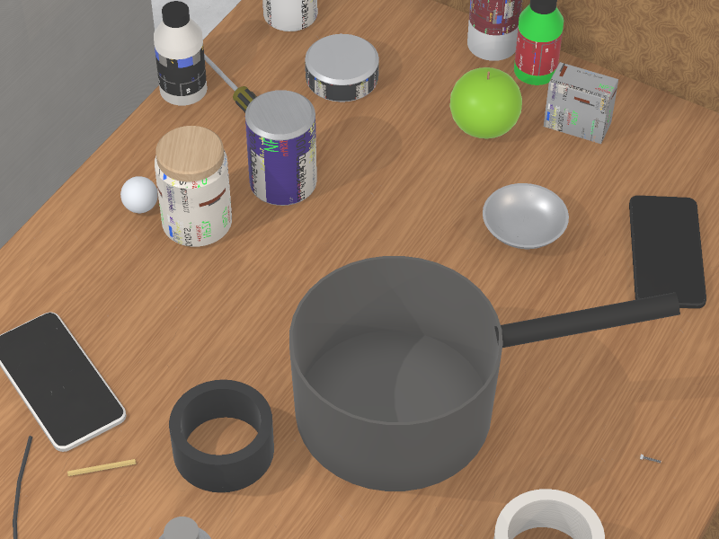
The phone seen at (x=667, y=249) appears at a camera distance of 5.9 ft.
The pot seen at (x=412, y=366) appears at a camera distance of 5.6 ft.
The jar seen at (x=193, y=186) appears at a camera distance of 5.6 ft.
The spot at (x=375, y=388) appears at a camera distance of 5.5 ft.
